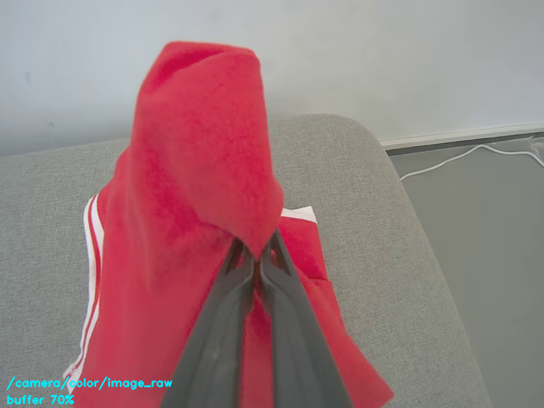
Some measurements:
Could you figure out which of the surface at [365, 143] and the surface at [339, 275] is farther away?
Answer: the surface at [365, 143]
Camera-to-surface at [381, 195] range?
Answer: 34.4 cm
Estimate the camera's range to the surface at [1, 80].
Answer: 31.7 cm
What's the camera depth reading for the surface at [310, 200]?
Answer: 32.2 cm
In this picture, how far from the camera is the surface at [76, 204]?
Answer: 28.1 cm
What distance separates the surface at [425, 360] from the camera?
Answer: 26.9 cm
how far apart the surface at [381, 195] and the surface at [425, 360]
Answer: 17.9 cm
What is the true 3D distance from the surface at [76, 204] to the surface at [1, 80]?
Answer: 20.1 cm
